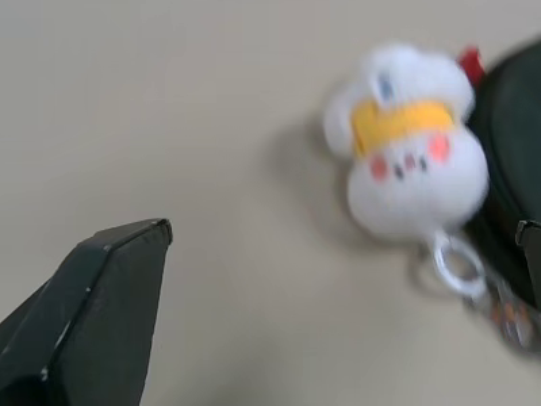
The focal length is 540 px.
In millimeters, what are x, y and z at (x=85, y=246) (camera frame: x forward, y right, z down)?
(81, -27, 6)

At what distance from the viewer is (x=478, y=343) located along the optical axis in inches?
7.28

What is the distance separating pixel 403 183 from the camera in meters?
0.18

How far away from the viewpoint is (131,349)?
0.08 metres

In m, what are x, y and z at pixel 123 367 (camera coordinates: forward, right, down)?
(0.079, -0.021, 0.024)

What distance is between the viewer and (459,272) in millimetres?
194

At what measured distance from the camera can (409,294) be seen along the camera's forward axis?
0.20 meters

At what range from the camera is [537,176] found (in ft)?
0.65

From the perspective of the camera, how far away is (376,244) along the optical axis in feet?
0.69

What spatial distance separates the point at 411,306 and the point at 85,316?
15.0 centimetres

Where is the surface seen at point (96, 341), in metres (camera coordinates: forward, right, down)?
(0.069, -0.022, 0.018)

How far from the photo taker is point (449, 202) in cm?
17.7

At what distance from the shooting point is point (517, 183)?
7.73 inches
